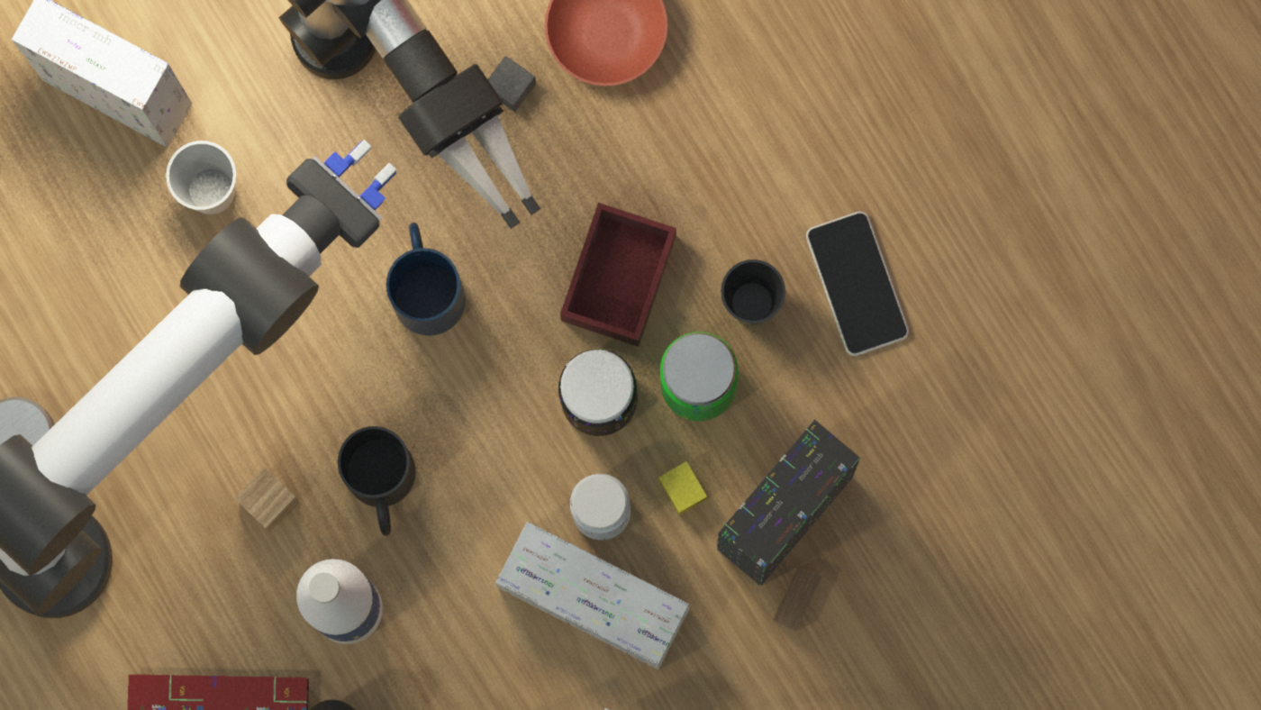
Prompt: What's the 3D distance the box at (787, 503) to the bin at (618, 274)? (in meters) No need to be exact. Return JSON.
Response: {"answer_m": 0.4}

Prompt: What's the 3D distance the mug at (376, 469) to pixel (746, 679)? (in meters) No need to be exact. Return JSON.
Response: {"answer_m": 0.5}

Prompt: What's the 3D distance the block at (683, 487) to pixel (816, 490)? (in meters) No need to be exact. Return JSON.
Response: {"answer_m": 0.2}

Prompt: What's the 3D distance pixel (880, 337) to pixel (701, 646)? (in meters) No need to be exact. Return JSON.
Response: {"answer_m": 0.4}

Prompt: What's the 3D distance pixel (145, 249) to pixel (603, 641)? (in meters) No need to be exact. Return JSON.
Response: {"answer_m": 0.7}

